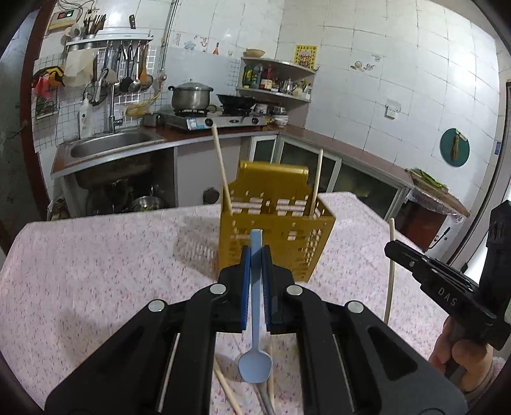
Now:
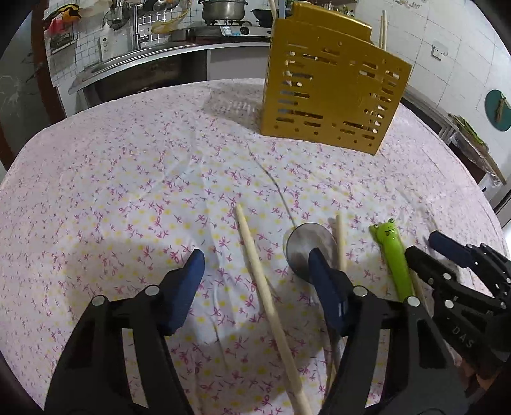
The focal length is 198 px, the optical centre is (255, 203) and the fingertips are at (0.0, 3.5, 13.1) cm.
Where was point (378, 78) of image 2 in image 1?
[305, 238]
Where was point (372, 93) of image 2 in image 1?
[301, 248]
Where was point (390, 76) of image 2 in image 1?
[315, 233]
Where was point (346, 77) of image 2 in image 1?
[279, 243]
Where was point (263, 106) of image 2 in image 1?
[218, 254]
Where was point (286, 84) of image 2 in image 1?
[233, 244]
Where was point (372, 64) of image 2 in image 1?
[299, 229]
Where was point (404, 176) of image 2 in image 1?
[332, 294]
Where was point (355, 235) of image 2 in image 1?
[281, 353]
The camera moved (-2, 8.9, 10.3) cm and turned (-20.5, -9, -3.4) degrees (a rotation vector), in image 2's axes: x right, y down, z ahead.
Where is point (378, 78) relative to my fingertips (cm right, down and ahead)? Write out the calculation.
Same point in image 1: (305, 238)
Lens distortion: too large to triangulate
Depth by eye ≈ 14.1 cm
Right of the camera ≈ 12.6 cm
Down from the camera ≈ -12.8 cm
Offset = (right, down, depth) - fingertips = (12.6, -12.8, 14.1) - (0.0, 3.5, 13.1) = (12.6, -16.3, 1.0) cm
Between the fingers? no
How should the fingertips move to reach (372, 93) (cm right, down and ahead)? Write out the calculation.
Same point in image 1: (301, 248)
Lens distortion: too large to triangulate
Depth by eye ≈ 15.7 cm
Right of the camera ≈ 12.3 cm
Down from the camera ≈ -11.6 cm
Offset = (right, down, depth) - fingertips = (12.3, -11.6, 15.7) - (0.0, 3.5, 13.1) = (12.3, -15.1, 2.6) cm
Between the fingers? no
